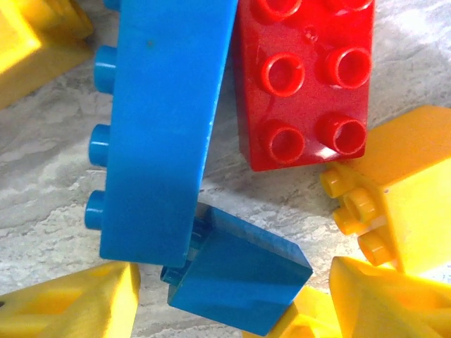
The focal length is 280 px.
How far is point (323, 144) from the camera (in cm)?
7.2
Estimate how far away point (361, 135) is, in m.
0.07
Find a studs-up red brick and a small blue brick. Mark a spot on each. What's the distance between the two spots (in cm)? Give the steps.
Studs-up red brick: at (304, 78), depth ≈ 6.6 cm
Small blue brick: at (235, 278), depth ≈ 8.3 cm
Offset in the image plane ≈ 5.7 cm
Depth offset = 8.3 − 6.6 = 1.7 cm
Total distance = √(offset in the image plane² + depth offset²) = √(5.7² + 1.7²) = 5.9 cm
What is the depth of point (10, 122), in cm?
7.8
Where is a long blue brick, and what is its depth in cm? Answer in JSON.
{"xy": [165, 127], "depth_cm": 5.3}
